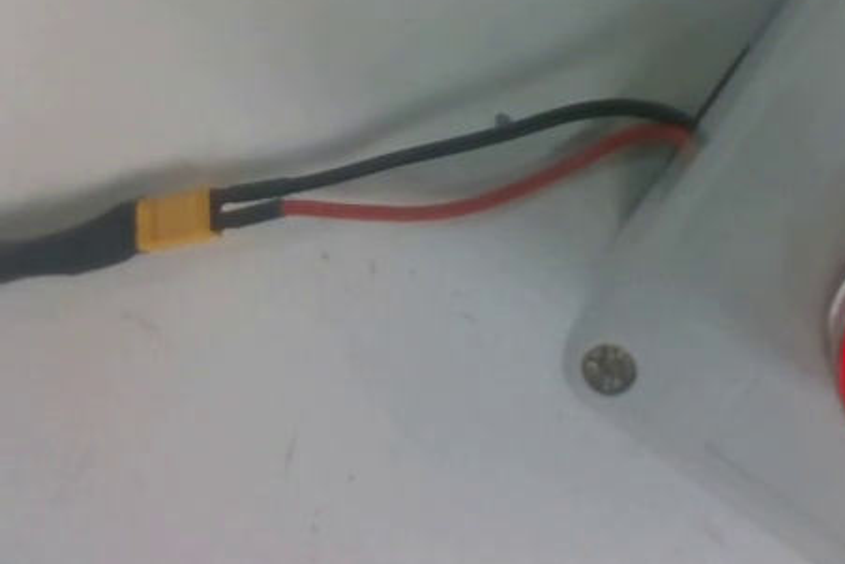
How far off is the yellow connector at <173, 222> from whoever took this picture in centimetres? The camera sees the yellow connector at <173, 222> at a depth of 22 centimetres.
